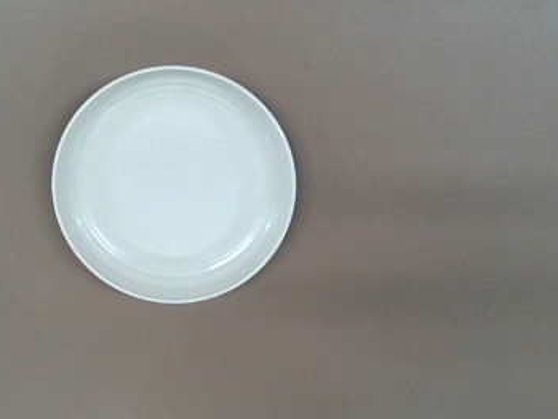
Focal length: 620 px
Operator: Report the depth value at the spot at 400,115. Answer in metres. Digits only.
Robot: 0.532
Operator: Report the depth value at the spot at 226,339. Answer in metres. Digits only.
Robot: 0.564
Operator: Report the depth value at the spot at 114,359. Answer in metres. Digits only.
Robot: 0.555
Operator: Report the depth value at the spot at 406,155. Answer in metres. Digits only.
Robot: 0.542
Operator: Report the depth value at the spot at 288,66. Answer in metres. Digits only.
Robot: 0.509
